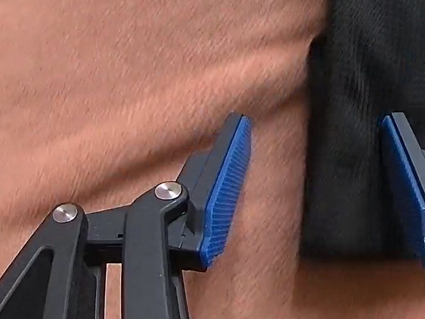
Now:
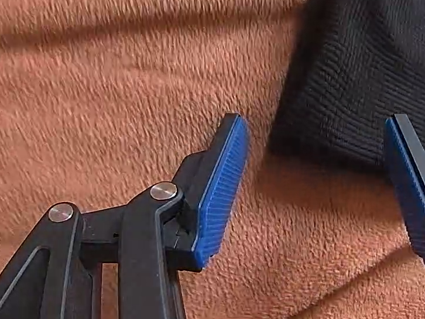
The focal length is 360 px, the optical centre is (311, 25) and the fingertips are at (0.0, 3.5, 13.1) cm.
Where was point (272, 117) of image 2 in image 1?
[298, 226]
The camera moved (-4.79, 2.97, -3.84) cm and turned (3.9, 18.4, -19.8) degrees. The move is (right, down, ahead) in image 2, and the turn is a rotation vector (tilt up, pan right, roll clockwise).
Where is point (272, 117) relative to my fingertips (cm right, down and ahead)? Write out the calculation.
Match in image 1: (298, 226)
Lens distortion: large, but it has little effect on this depth
Without the rotation = (298, 226) rotated by (-3.9, -18.4, 19.8) degrees = (90, 242)
Parallax in x = 90 - 272 = -182 px
Pixels from centre = 90 - 311 = -221 px
Depth = (focal length * move right - pixels from centre * move ahead) / parallax = (360 * (-4.79) - (-221) * (-3.84)) / (-182) = (-1724.4 - 848.64) / (-182) = -2573.04 / (-182) = 14.1 cm
Right of the camera = (x - centre x) * depth / focal length = (272 - 311) * 14.1 / 360 = -1.5 cm
Down from the camera = (y - centre y) * depth / focal length = (117 - 25) * 14.1 / 360 = 3.6 cm
Offset = (right, down, depth) - fingertips = (-1.5, 3.6, 14.1) - (0.0, 3.5, 13.1) = (-1.5, 0.1, 1.0) cm
Between the fingers? maybe
